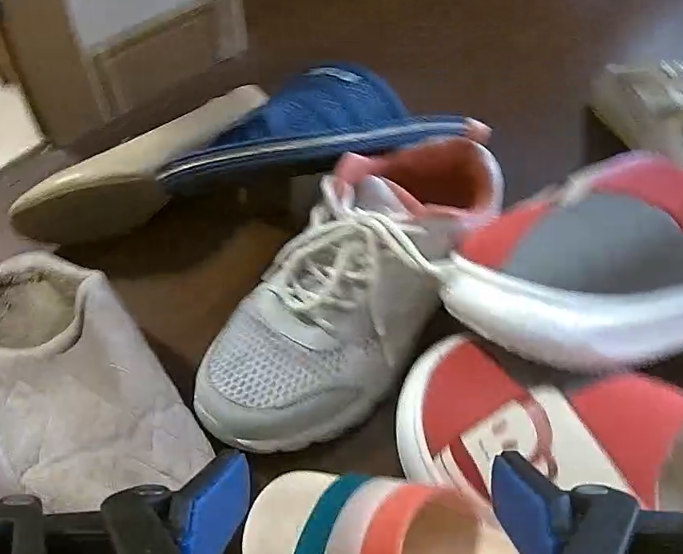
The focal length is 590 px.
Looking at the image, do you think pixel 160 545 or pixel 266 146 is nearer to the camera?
pixel 160 545

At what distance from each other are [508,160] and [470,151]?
0.475 ft

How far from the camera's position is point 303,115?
1.151ft

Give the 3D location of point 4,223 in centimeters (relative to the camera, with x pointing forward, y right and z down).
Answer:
(47.6, -30.3, -5.3)

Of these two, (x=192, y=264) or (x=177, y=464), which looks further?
(x=192, y=264)

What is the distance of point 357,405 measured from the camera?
349 mm

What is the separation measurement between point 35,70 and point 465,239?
403 mm

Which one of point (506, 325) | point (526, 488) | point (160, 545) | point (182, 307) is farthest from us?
point (182, 307)

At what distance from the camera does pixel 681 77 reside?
0.412 meters

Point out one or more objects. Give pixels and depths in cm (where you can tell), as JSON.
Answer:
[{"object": "dark wood floor", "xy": [426, 21], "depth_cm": 63.9}, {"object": "blue slide", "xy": [339, 116], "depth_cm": 35.5}, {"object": "grey mesh trainer", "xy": [323, 332]}, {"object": "beige fleece-lined slipper", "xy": [67, 388], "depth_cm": 32.8}]

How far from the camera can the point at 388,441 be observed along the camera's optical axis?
0.357m

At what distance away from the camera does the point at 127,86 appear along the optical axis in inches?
21.40

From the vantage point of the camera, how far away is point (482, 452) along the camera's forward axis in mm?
286

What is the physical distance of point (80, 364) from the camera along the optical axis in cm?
32.9

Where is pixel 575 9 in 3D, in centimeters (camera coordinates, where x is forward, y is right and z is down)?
(66.8, 29.2, -34.7)

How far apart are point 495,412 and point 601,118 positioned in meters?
0.353

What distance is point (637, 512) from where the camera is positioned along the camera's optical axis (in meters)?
0.078

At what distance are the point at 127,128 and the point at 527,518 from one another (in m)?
0.539
